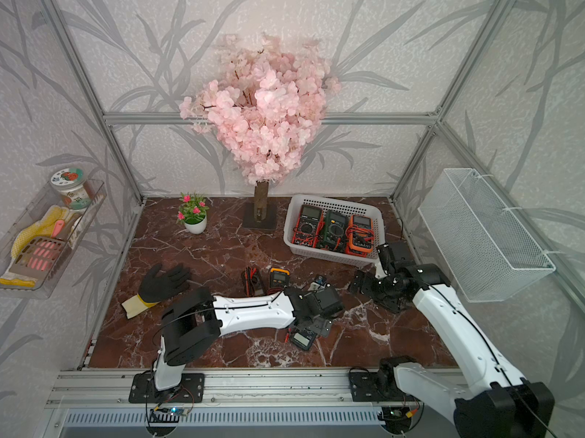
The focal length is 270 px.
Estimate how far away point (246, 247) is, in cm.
106.2
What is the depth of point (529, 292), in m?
0.673
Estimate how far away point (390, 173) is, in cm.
117.9
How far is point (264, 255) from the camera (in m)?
1.035
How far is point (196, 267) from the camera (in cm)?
100.9
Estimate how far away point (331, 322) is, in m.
0.734
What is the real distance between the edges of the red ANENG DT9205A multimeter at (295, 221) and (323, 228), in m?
0.107
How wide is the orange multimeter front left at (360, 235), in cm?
10.1
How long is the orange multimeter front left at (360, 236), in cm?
16.9
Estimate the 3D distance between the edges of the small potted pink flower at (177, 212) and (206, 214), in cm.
10.5
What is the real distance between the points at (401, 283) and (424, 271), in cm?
5.1
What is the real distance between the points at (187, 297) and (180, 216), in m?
0.557
